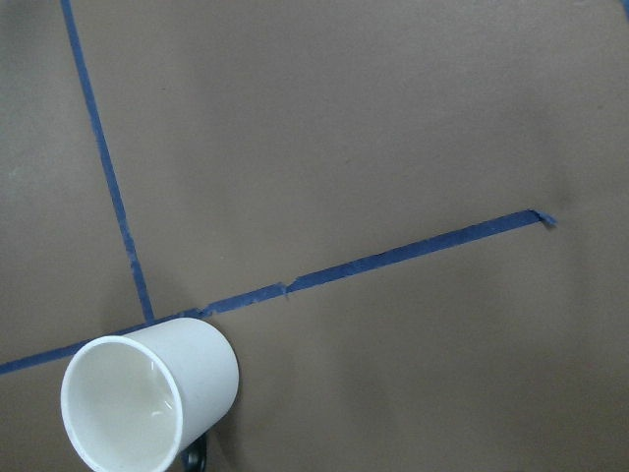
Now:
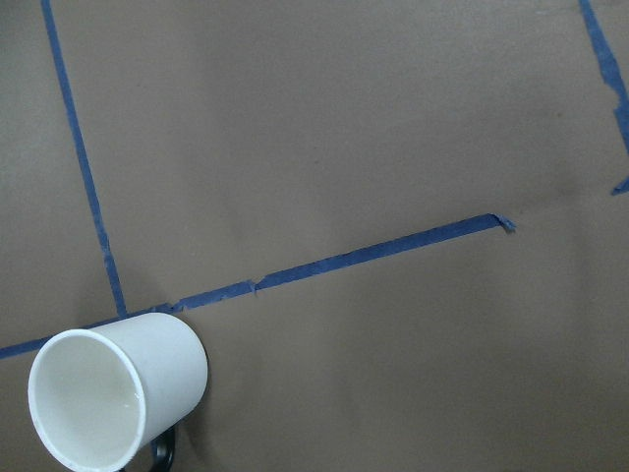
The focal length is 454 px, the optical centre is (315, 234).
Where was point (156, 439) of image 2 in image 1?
[190, 446]
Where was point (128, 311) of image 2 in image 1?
[156, 316]
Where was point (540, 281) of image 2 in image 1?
[583, 278]
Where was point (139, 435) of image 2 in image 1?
[176, 441]
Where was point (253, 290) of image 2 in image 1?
[284, 293]
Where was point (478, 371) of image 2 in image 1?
[520, 371]
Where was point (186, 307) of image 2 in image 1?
[215, 311]
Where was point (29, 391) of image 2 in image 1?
[62, 400]
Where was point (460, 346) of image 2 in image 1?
[500, 346]
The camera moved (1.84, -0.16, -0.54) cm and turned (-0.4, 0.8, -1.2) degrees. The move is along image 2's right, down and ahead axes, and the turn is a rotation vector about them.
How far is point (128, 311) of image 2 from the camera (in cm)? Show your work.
Match in image 1: (156, 316)
Lens distortion: small
With the camera's turn undone = (156, 316) rotated by (0.4, -0.8, 1.2) degrees = (147, 310)
Shift in x = 147 - 128 = 19 px
Pixels from centre = 147 - 315 = -168 px
Depth = (focal length * move right - pixels from centre * move ahead) / shift = (454 * 1.84 - (-168) * (-0.54)) / 19 = (835.36 - 90.72) / 19 = 744.64 / 19 = 39.2 cm
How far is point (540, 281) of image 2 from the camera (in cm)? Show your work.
Match in image 1: (583, 278)
Lens distortion: small
With the camera's turn undone = (583, 278) rotated by (0.4, -0.8, 1.2) degrees = (573, 280)
Shift in x = 573 - 540 = 33 px
Pixels from centre = 573 - 315 = 258 px
Depth = (focal length * move right - pixels from centre * move ahead) / shift = (454 * 1.84 - 258 * (-0.54)) / 33 = (835.36 - (-139.32)) / 33 = 974.68 / 33 = 29.5 cm
